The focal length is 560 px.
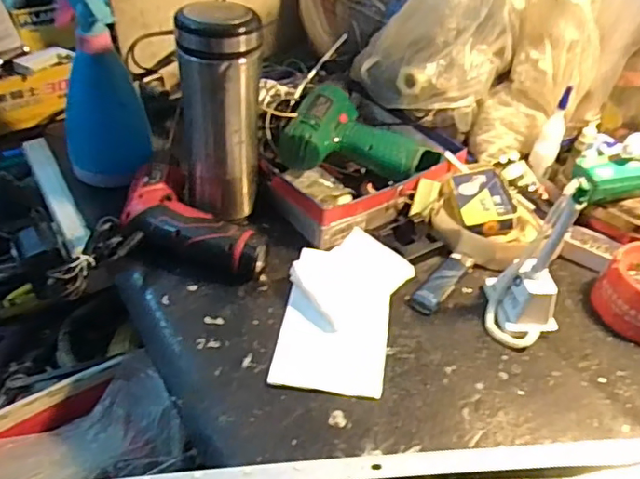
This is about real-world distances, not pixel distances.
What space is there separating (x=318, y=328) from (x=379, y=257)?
92mm

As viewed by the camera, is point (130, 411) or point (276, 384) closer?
point (276, 384)

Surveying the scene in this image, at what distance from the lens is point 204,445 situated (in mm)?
391

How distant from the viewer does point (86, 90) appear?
21.14 inches

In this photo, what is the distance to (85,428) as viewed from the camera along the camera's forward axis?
48.9cm

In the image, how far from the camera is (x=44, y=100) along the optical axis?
2.209ft

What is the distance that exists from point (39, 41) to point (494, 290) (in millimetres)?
608

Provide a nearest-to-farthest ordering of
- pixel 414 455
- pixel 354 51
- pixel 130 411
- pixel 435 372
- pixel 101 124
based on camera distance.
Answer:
1. pixel 414 455
2. pixel 435 372
3. pixel 130 411
4. pixel 101 124
5. pixel 354 51

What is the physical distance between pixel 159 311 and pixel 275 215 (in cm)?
15.4

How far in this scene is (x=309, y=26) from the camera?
744 mm

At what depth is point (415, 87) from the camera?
59.0cm

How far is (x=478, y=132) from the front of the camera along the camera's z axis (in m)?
0.606

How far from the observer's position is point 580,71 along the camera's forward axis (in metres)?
0.560

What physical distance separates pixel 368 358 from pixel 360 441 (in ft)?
0.221

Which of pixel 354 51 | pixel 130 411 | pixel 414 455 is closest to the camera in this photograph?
pixel 414 455

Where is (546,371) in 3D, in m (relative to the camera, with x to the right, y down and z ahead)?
(0.179, 0.105, 0.439)

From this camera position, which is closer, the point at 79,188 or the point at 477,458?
the point at 477,458

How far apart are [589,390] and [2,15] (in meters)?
0.696

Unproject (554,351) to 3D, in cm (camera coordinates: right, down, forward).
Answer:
(19.3, 9.2, 45.5)

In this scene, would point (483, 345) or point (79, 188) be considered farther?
point (79, 188)

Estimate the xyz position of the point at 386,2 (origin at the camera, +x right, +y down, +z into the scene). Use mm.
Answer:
(82, -293, 679)

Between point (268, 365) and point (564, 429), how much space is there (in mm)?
222

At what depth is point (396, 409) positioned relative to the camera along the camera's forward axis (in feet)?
1.331
